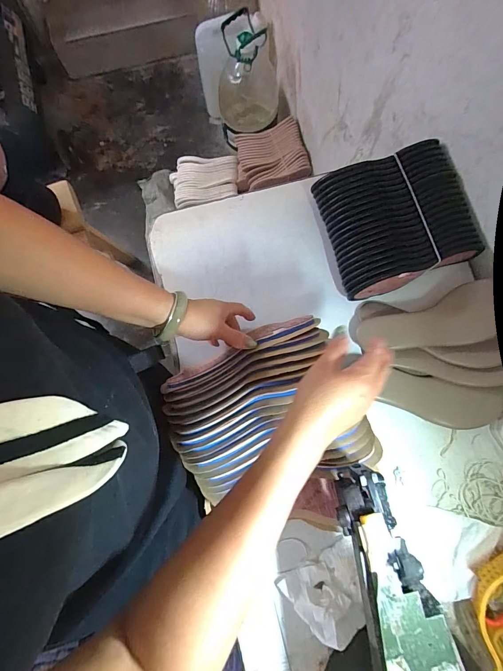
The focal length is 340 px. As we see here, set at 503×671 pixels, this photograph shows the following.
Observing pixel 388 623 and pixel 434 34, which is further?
pixel 434 34

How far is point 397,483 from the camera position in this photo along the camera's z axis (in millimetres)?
528

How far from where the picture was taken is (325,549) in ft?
1.668

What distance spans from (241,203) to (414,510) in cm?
57.3

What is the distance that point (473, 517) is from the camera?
0.509 meters

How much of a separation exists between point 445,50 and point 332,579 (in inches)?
32.54

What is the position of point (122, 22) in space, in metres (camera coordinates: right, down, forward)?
(-0.547, -1.326, 1.455)

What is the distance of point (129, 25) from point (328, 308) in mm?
1689

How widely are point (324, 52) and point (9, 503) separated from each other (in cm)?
118.1

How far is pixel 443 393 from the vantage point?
0.528 meters

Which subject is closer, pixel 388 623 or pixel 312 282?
pixel 388 623

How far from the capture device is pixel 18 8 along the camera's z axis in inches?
55.61

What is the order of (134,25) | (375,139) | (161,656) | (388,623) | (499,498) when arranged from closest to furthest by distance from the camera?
(161,656)
(388,623)
(499,498)
(375,139)
(134,25)

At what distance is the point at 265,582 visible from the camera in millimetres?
513

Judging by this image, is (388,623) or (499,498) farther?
(499,498)

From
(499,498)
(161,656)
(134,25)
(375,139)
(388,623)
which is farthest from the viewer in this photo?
(134,25)

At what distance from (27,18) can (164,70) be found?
570 millimetres

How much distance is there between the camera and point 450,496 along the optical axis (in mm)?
524

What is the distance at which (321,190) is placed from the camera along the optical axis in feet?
1.820

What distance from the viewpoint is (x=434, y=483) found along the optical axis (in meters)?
0.530

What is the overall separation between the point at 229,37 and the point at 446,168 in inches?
40.67

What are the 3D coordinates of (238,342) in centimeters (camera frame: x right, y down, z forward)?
(-1.8, 1.0, 47.9)

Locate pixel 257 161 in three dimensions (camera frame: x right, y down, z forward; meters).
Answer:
(0.021, -0.623, 1.229)
